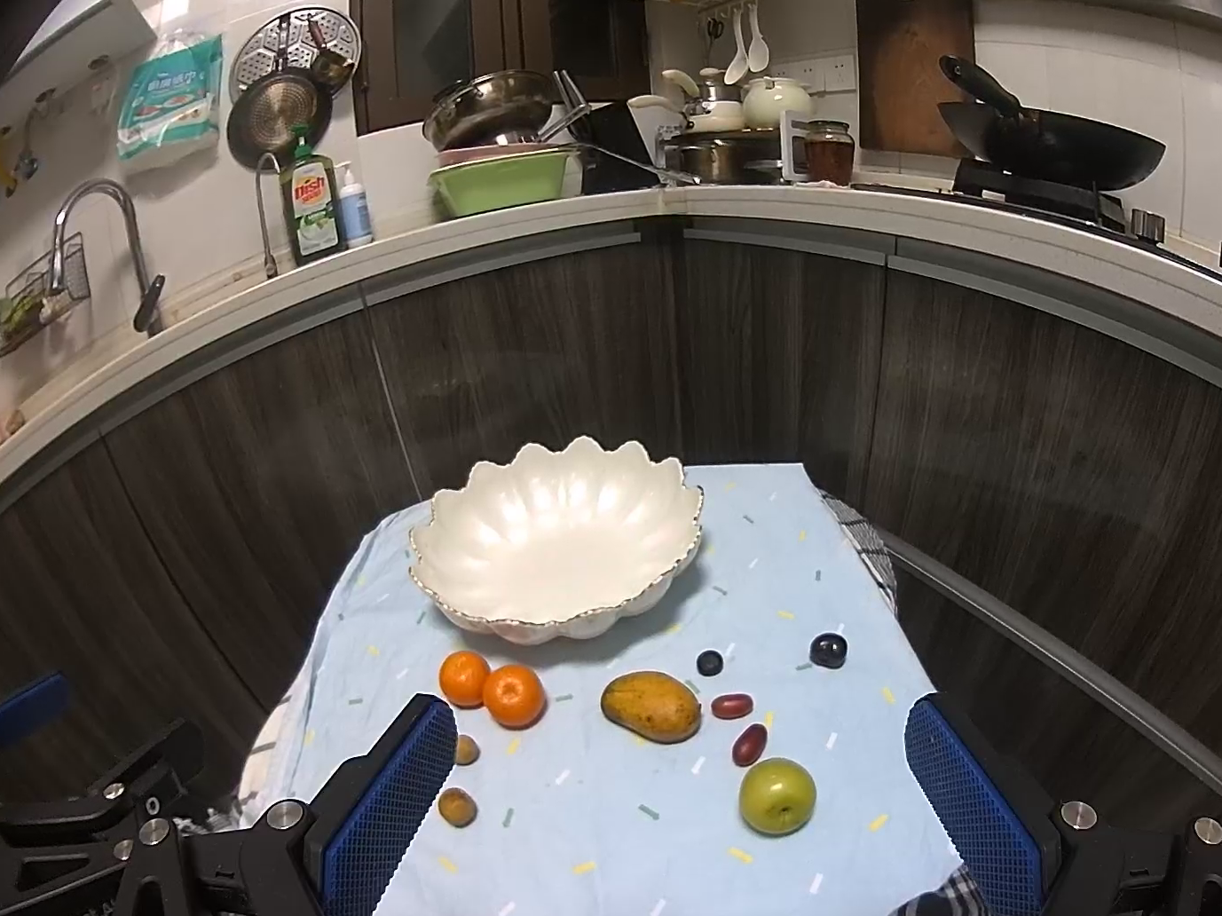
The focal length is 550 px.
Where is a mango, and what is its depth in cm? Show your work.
Location: (654, 705)
Edges: (639, 734), (667, 675)
Span in the image = √((667 - 639)² + (734 - 675)²) = 65 px
Real span ≈ 4.7 cm
Depth = focal length · real span / span in the image = 550 · 4.7 / 65 = 39.8 cm
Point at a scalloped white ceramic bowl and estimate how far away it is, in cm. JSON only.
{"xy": [571, 540], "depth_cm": 57.0}
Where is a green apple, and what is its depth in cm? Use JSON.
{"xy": [777, 789], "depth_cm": 29.9}
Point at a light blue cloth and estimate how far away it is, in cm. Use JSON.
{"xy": [610, 905], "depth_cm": 27.6}
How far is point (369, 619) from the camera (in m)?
0.483
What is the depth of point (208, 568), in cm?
53.3
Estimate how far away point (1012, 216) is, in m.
0.320
